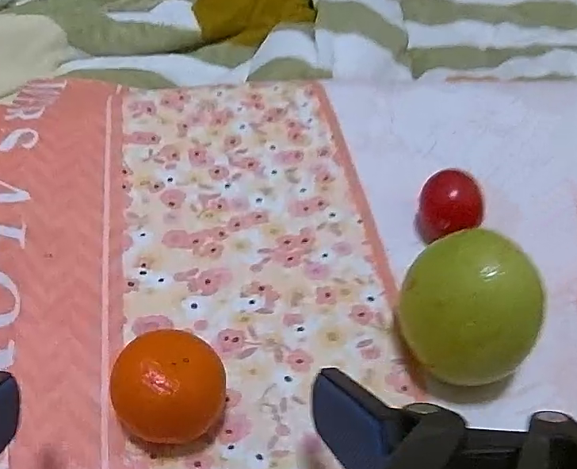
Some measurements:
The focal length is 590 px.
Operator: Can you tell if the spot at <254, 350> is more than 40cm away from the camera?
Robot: no
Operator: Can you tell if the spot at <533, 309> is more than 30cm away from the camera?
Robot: no
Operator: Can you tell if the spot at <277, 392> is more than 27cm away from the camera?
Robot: no
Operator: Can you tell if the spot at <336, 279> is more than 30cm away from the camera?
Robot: no
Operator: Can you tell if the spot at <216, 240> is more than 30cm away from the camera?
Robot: no
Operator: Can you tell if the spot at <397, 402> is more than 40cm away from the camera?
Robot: no
